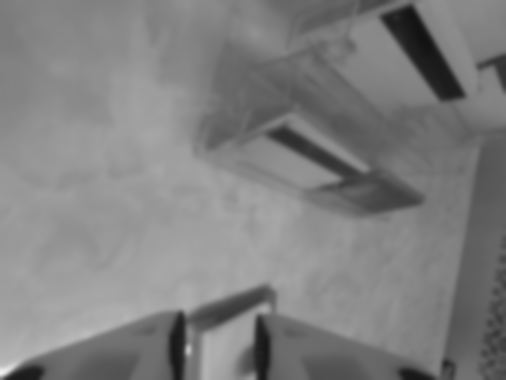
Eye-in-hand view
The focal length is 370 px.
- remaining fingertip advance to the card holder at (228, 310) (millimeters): 109
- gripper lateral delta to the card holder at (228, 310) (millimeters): right by 5
